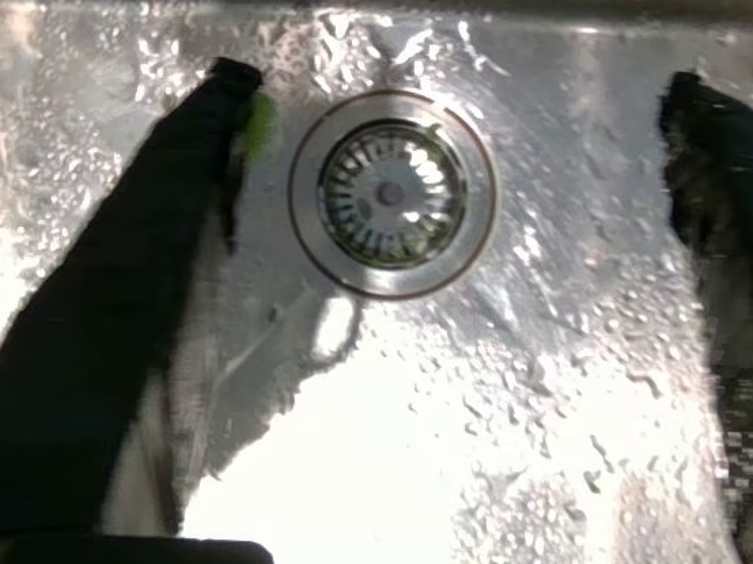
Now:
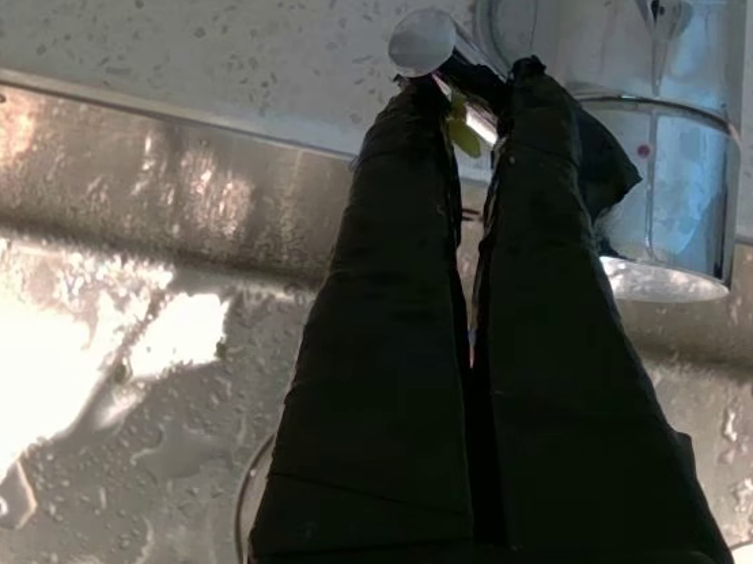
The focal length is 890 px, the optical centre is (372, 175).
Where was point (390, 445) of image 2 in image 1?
on the gripper
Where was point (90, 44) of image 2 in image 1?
out of view
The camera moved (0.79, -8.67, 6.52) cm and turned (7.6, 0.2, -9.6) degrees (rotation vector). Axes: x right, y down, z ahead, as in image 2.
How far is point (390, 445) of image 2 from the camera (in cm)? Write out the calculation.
In image 1: it moves with the camera, so can't triangulate
Depth by eye ~ 7.7 cm
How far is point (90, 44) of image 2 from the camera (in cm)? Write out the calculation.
In image 1: out of view, so can't triangulate
Depth by eye ~ 23.7 cm
